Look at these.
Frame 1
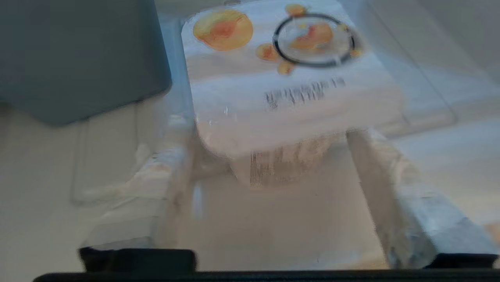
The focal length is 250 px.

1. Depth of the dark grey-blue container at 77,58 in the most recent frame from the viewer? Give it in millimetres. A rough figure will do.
around 125mm
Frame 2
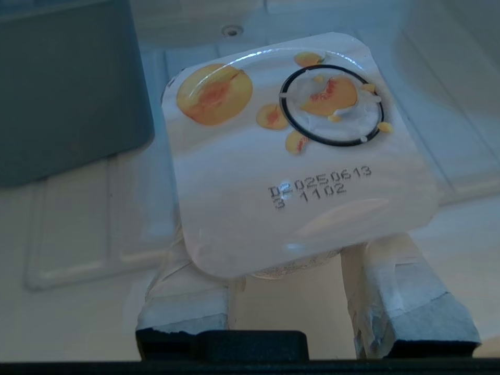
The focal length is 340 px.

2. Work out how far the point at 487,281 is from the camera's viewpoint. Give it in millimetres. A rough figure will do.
around 139mm
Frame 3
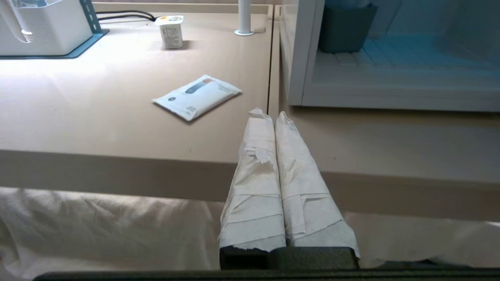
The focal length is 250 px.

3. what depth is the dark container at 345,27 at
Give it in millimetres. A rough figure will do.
around 417mm
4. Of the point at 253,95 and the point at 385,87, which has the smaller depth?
the point at 385,87
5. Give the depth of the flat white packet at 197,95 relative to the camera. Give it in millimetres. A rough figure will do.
around 437mm
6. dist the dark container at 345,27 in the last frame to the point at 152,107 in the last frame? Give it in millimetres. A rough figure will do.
around 348mm
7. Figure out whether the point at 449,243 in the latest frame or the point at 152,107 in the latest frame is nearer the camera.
the point at 152,107 in the latest frame
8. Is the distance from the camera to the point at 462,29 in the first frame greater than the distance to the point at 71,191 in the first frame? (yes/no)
yes
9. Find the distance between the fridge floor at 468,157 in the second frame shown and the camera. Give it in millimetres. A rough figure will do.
around 168mm
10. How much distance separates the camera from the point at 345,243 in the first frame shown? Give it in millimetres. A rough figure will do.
around 123mm
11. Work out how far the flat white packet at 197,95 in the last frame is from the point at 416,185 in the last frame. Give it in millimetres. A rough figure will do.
around 353mm
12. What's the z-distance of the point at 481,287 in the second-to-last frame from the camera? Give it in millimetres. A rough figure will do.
around 138mm
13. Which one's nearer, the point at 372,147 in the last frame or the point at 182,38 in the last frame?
the point at 372,147 in the last frame
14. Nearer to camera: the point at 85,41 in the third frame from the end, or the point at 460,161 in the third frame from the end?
the point at 85,41 in the third frame from the end
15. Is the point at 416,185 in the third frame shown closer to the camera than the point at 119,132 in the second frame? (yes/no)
no
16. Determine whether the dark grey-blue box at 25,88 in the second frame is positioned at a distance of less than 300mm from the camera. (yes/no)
yes
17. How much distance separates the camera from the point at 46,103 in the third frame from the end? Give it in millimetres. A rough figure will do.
around 138mm
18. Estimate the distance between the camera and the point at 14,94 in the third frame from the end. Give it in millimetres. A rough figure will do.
around 126mm
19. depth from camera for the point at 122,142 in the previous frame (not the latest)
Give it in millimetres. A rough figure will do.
around 168mm
